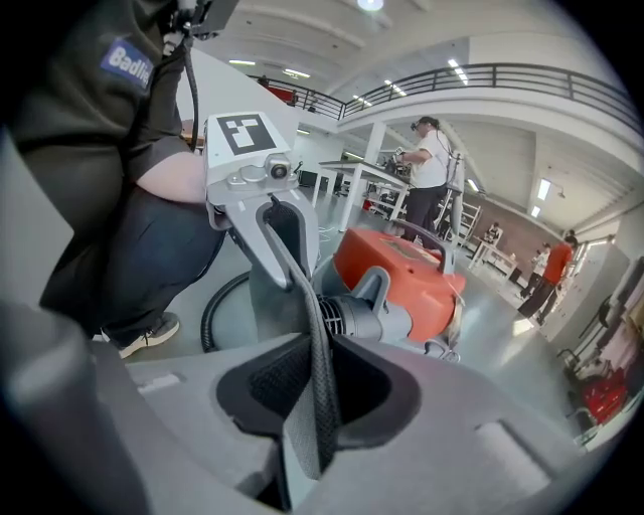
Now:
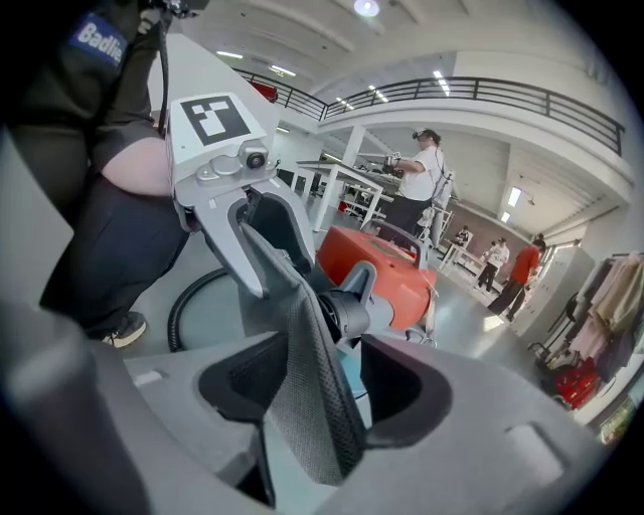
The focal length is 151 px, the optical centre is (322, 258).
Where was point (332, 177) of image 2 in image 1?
[356, 176]
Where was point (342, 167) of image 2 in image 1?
[366, 165]
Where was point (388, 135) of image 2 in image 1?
[410, 129]
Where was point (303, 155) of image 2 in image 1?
[325, 155]
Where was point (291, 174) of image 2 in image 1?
[314, 175]
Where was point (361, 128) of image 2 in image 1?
[381, 124]
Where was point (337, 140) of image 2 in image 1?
[358, 138]
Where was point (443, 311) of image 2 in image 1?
[471, 314]
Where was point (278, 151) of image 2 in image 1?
[299, 153]
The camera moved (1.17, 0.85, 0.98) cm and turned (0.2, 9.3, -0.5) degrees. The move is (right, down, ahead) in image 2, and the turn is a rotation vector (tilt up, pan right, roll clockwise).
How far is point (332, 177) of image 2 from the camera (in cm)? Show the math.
In image 1: (356, 176)
Lens distortion: too large to triangulate
Estimated depth ≈ 113.9 cm
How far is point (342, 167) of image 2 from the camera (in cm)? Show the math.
In image 1: (366, 165)
Lens distortion: too large to triangulate
Estimated depth ≈ 110.7 cm
